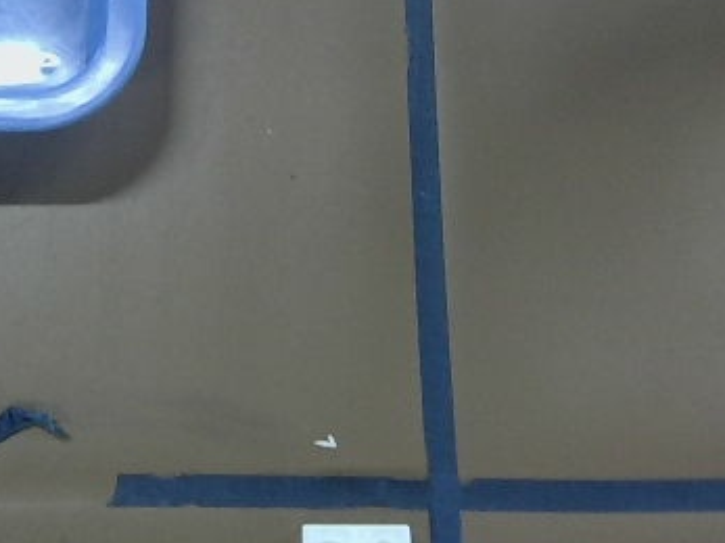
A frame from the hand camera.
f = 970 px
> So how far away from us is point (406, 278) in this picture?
33.2cm.
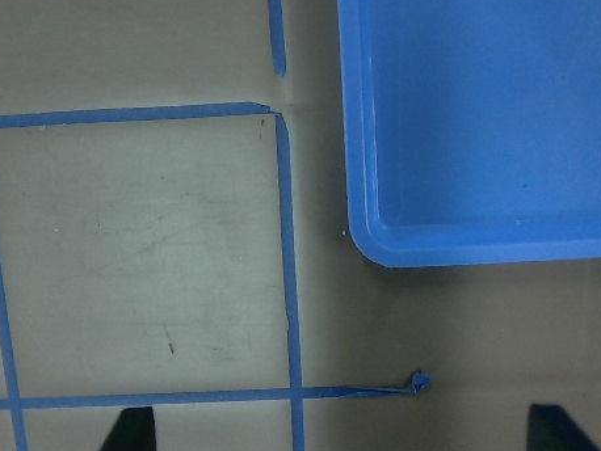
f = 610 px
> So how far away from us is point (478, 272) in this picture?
49.3cm.
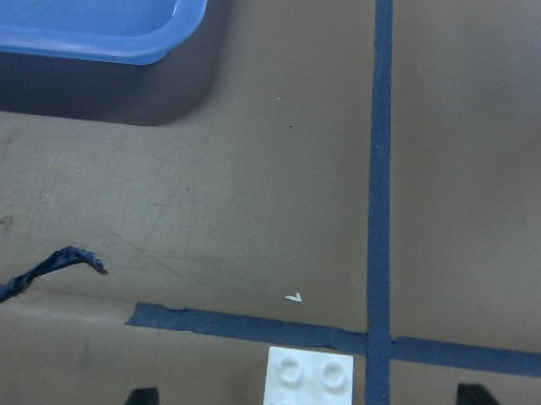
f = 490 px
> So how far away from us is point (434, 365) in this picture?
20.0cm.
